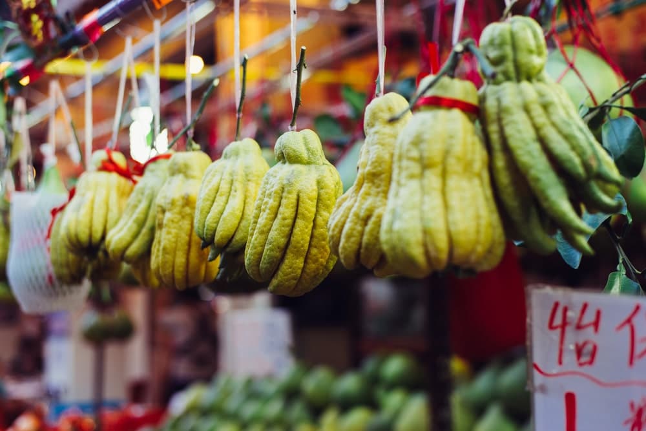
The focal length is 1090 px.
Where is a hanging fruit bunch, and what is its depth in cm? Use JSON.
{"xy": [293, 214], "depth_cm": 104.2}
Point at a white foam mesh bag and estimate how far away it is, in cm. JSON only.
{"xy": [37, 257], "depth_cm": 148.2}
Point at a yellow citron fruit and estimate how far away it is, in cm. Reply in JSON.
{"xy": [442, 190], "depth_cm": 91.2}
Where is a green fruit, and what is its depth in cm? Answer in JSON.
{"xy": [589, 76], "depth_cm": 131.6}
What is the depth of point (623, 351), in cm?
108.5
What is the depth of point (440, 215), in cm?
89.7
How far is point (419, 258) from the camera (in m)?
0.897
